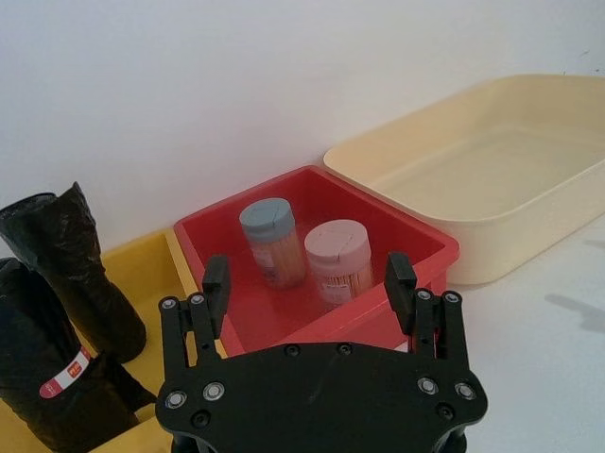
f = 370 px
The true width of the pink lid at [337, 245] is 46 mm.
From the image, the width of the grey-blue lid at [267, 221] is estimated at 47 mm.
The garbage bag at [49, 230] sits 271 mm from the camera.
The camera depth at the grey-blue lid at [267, 221] is 339 mm.
The distance of the garbage bag at [49, 230] from the grey-blue lid at [267, 221] is about 169 mm.
